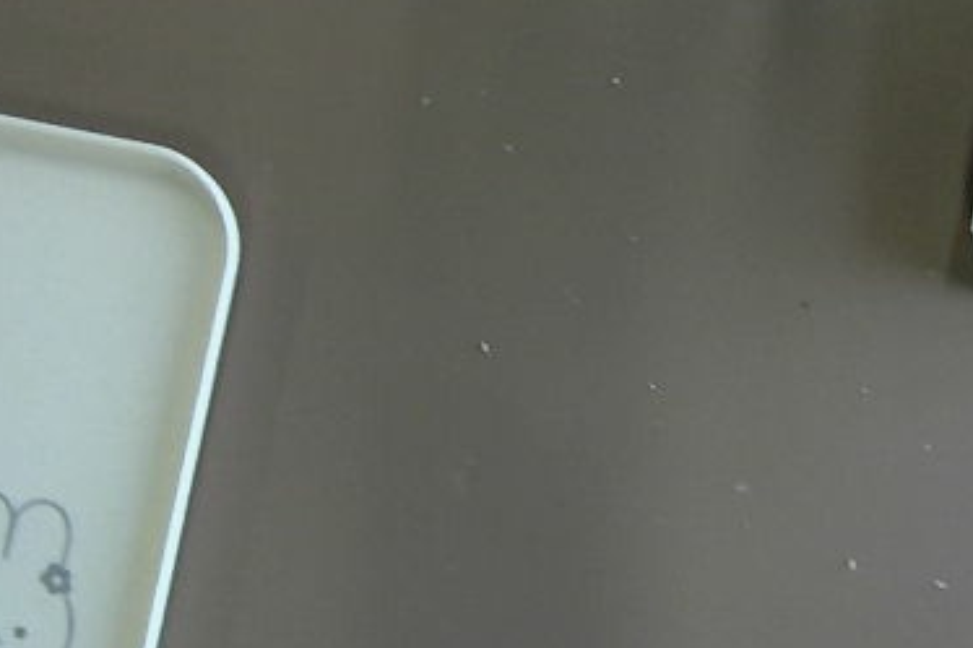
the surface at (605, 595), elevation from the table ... 0.0 centimeters
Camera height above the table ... 39.8 centimeters
